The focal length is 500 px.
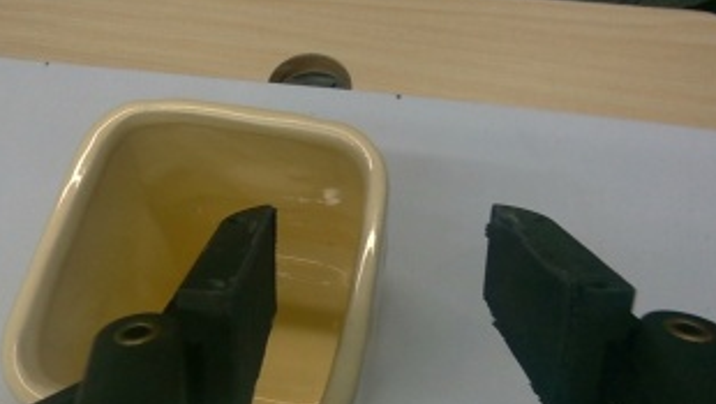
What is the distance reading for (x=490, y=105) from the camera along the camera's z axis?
24.9cm

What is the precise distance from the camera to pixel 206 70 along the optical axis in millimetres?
292

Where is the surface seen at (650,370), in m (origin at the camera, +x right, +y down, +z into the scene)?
(0.038, 0.022, 0.066)

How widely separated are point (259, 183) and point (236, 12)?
18.5 cm

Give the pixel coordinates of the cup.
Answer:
(139, 192)

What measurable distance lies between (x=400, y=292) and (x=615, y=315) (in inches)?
5.72

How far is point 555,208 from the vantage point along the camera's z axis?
0.226 m

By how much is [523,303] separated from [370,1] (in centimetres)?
25.6

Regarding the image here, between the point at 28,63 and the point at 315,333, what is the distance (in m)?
0.222

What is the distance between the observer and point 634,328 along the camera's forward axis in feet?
0.239

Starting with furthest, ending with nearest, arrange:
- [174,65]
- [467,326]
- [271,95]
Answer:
[174,65], [271,95], [467,326]

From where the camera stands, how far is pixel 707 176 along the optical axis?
0.229 metres

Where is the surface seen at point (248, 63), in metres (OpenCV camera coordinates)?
(-0.064, -0.081, 0.292)

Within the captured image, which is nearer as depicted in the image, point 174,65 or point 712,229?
point 712,229

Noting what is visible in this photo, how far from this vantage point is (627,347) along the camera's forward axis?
2.89 inches

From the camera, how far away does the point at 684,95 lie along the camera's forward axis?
27.0cm

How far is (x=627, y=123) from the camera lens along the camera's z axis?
24.1 centimetres

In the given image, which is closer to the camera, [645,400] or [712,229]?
[645,400]
